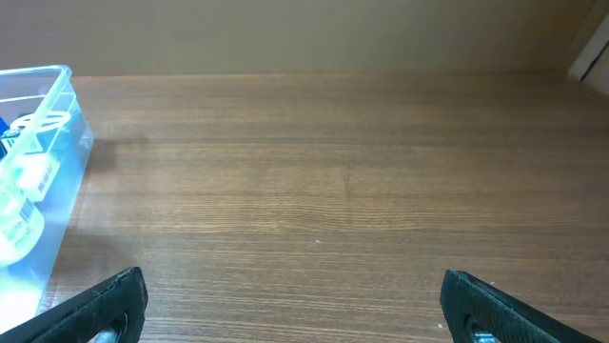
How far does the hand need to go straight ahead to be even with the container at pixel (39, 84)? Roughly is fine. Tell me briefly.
299 mm more.

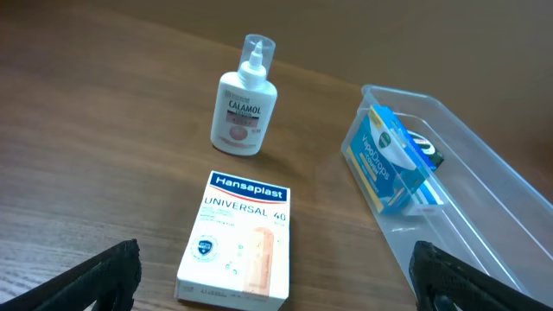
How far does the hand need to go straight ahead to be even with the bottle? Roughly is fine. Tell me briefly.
215 mm more.

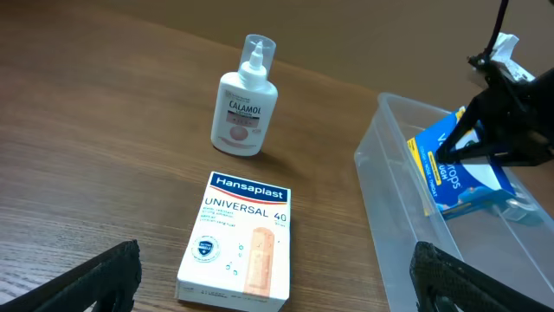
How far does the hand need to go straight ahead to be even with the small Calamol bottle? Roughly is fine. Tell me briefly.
215 mm more.

